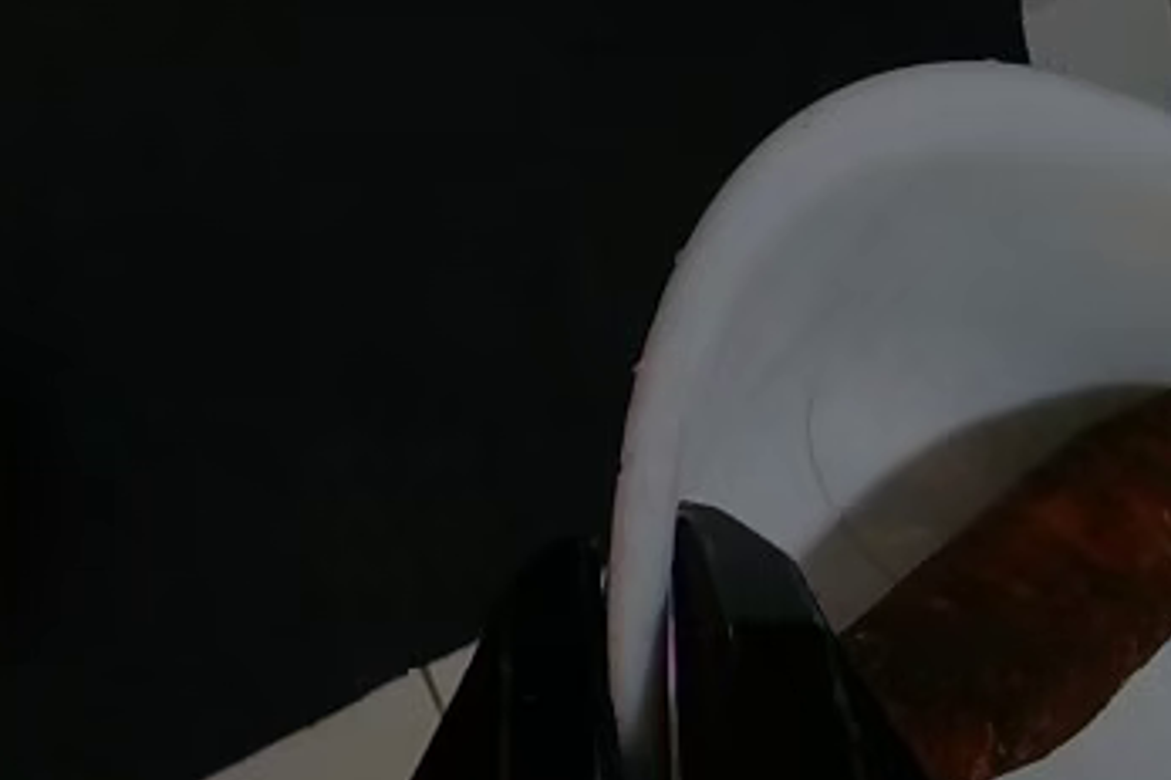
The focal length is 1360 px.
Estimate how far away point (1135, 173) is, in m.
0.152
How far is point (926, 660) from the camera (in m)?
0.127
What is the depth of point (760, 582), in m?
0.089
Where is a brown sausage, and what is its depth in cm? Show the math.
Pixel: (1014, 633)
Endpoints: (1013, 491), (1150, 654)
Size in pixels = sqrt((1150 - 1013)^2 + (654 - 491)^2) = 213 px
Physical size: about 2.1 cm
Depth = focal length * physical size / size in pixels = 1360 * 2.1 / 213 = 13.4 cm
